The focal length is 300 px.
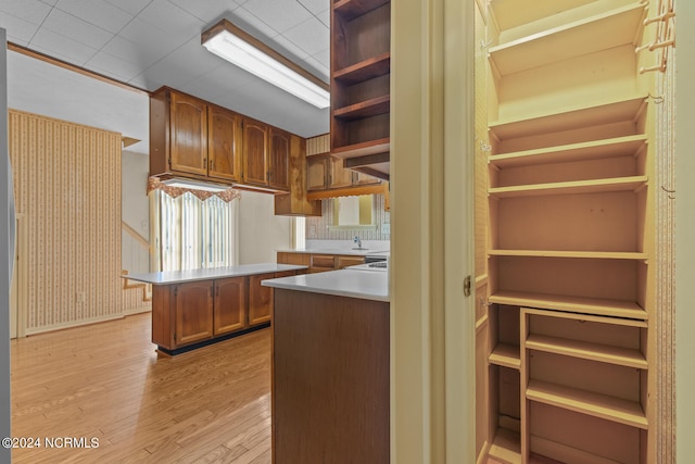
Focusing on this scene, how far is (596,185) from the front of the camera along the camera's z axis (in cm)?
140

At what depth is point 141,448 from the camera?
169 cm

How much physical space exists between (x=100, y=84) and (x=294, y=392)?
3.47m

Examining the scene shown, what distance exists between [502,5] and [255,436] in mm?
2836

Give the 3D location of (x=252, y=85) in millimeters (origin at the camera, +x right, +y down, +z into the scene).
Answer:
(-913, -1408, 2891)

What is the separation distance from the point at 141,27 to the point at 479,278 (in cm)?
268

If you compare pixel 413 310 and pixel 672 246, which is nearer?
pixel 413 310

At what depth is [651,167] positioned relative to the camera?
1252 millimetres

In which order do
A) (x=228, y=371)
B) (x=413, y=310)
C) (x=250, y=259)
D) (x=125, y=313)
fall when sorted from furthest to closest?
(x=250, y=259), (x=125, y=313), (x=228, y=371), (x=413, y=310)

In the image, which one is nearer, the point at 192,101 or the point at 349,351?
the point at 349,351

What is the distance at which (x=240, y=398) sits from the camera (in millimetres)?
2225

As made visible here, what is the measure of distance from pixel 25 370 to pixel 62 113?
2.91 meters

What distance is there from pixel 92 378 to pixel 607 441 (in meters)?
3.62

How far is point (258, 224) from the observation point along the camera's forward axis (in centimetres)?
609

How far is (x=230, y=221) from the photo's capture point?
634 centimetres

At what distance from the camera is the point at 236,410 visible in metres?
2.06

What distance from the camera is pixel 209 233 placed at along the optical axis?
599cm

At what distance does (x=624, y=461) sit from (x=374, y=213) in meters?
3.47

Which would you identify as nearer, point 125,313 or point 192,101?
point 192,101

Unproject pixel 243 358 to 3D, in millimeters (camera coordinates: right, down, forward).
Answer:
(-1029, 1250, 2986)

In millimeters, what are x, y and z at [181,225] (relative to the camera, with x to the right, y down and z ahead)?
(-3059, -120, 5559)

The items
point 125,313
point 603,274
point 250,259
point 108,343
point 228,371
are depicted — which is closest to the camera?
point 603,274

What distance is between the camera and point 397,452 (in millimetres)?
938
